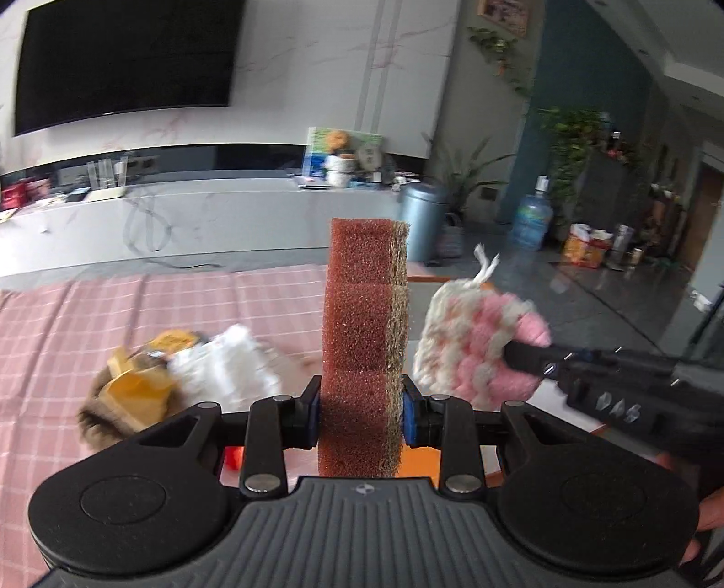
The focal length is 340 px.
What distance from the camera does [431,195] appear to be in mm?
1564

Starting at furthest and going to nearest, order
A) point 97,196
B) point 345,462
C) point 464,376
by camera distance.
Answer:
point 97,196 > point 464,376 > point 345,462

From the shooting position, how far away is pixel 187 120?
4.407ft

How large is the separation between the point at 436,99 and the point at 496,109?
507 mm

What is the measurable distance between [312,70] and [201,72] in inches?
21.80

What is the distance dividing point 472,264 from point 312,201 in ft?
3.114

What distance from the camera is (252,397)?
12.56 inches

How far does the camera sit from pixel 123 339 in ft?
1.355

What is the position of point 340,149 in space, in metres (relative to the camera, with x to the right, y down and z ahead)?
(-0.112, -0.734, 1.628)

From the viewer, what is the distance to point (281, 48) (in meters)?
1.316

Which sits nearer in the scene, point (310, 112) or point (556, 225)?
point (310, 112)

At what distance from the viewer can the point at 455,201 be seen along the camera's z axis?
1.929m

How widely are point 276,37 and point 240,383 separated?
1666 mm

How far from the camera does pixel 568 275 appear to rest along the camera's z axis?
6.863 ft

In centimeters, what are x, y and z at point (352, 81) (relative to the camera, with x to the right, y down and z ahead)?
(-5.0, -111.3, 154.0)

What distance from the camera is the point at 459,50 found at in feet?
5.335

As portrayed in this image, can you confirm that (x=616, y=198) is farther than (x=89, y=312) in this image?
Yes

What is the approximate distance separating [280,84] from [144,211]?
2.897ft

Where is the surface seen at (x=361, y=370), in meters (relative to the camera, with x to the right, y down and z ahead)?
(0.000, 0.027, 0.120)

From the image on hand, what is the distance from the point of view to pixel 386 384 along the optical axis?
0.393 feet

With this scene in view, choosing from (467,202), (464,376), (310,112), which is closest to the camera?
(464,376)

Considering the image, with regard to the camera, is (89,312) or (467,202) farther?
(467,202)

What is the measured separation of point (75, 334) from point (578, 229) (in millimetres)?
2938
